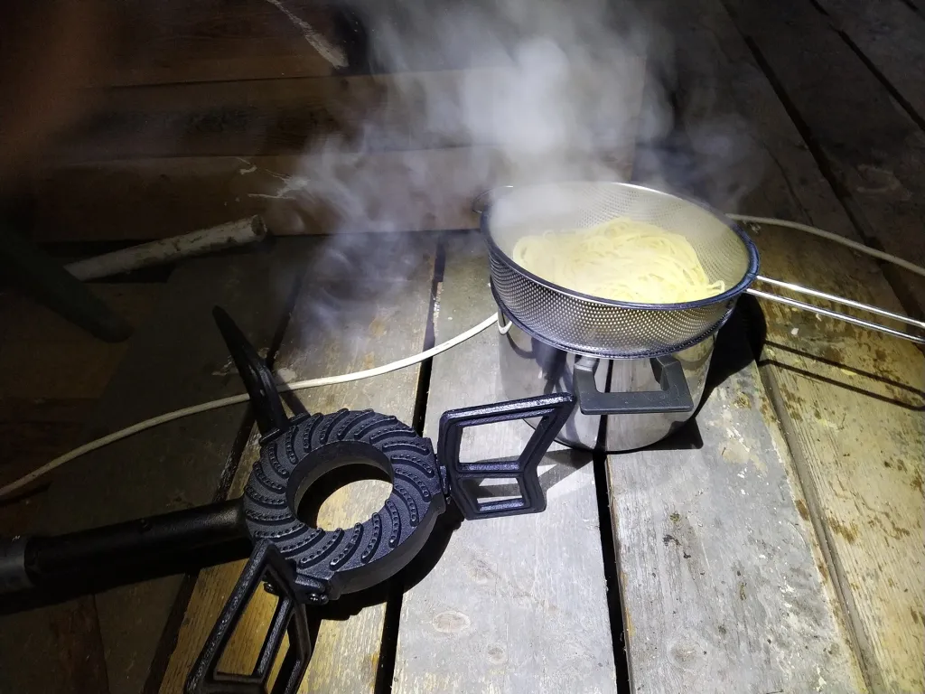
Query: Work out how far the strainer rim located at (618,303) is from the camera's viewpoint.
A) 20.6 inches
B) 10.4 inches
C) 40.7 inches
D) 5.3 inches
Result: A
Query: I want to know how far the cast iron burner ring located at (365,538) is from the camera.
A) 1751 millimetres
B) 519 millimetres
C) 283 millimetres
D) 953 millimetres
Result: B
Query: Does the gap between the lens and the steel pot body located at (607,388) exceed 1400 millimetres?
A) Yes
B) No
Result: B
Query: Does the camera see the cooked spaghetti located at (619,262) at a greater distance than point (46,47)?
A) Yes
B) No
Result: B
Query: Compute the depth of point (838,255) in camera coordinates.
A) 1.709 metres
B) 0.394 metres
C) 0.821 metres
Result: C
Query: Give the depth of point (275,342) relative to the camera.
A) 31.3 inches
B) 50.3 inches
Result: A
